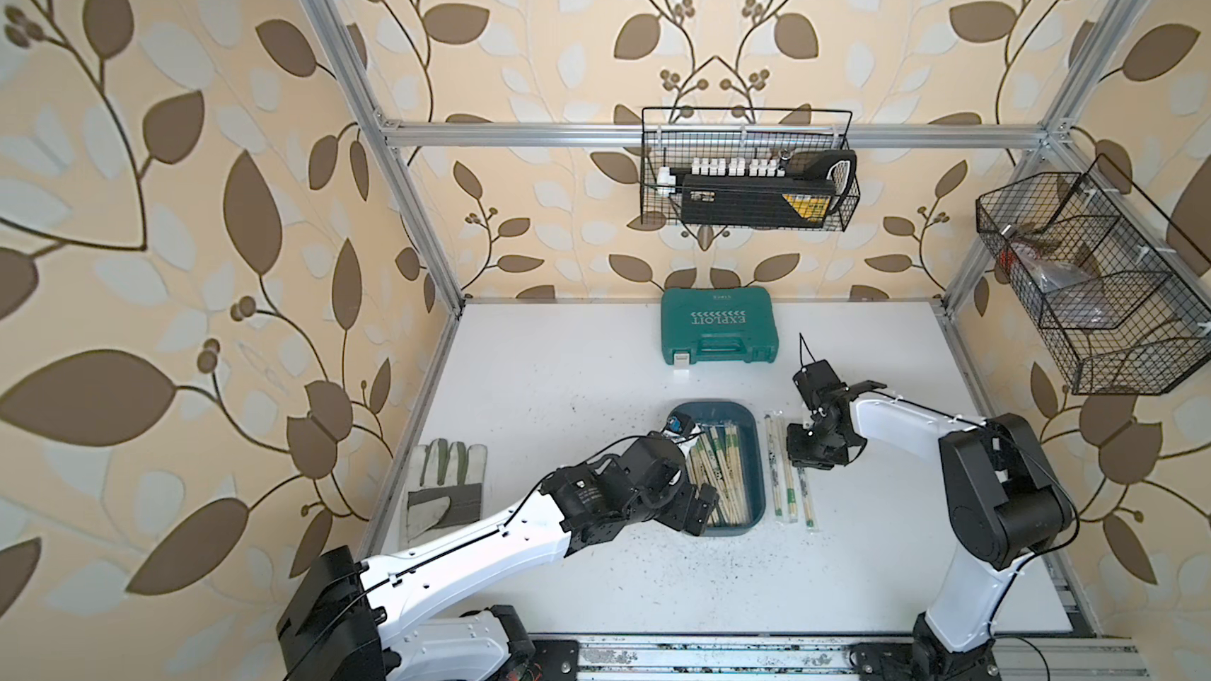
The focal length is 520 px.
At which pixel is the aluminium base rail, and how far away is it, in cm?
(659, 673), 76.6 cm
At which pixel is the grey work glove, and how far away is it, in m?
(444, 490), 0.934 m
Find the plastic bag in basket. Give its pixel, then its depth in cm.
(1072, 294), 71.2 cm
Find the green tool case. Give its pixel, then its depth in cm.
(699, 324), 111.7 cm
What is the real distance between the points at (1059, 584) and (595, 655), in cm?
75.1
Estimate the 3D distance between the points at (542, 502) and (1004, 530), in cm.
45.0
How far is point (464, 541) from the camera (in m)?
0.48
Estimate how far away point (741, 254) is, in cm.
115.5
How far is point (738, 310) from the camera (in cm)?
114.0
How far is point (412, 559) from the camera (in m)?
0.46
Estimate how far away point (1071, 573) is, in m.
0.89
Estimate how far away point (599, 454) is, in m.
0.62
